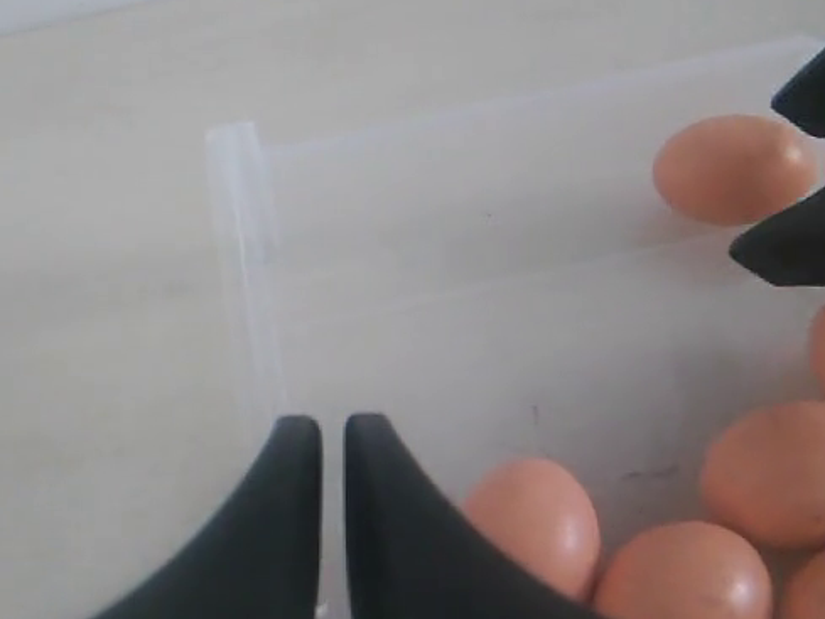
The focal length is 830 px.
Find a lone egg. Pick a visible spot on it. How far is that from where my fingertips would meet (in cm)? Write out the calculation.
Where the fingertips would meet: pixel (345, 506), depth: about 12.0 cm
Lone egg: pixel (734, 169), depth: about 31.4 cm
Ahead = object depth - fingertip depth = 31.4 - 12.0 = 19.4 cm
Right of the fingertips: about 14.8 cm
Down from the fingertips: about -7.5 cm
Total distance = sqrt(ahead^2 + right^2 + down^2) = sqrt(19.4^2 + 14.8^2 + (-7.5)^2) = 25.5 cm
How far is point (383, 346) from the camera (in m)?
0.34
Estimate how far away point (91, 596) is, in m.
0.29
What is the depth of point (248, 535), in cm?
8.0
